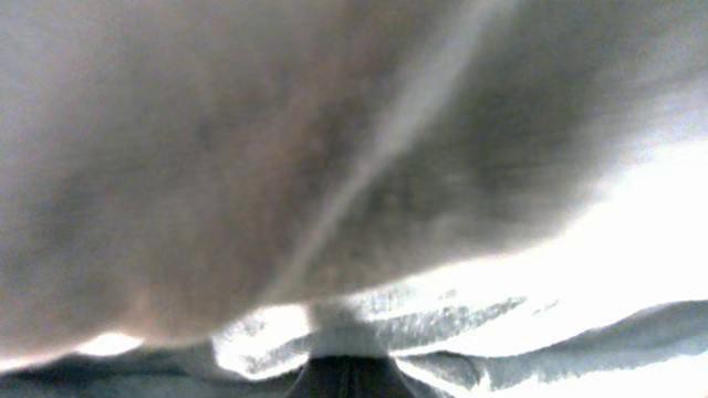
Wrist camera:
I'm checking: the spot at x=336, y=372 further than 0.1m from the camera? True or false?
false
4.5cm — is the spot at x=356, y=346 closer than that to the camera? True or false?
false
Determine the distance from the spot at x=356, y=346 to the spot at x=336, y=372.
About 1.0cm, straight-line.
